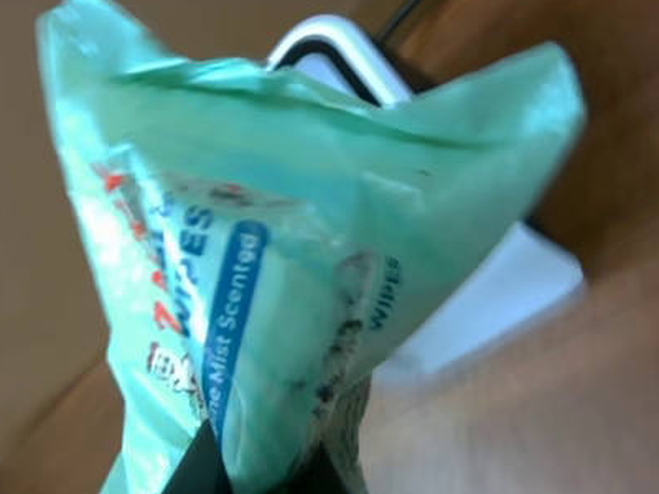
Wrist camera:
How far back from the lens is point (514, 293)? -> Roughly 18.7 centimetres.
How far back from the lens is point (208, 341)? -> Roughly 7.1 centimetres.
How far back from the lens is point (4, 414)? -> Roughly 54.0 centimetres.
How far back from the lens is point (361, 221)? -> Roughly 8.1 centimetres.
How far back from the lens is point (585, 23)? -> Roughly 21.9 centimetres.
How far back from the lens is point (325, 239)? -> Roughly 7.7 centimetres.
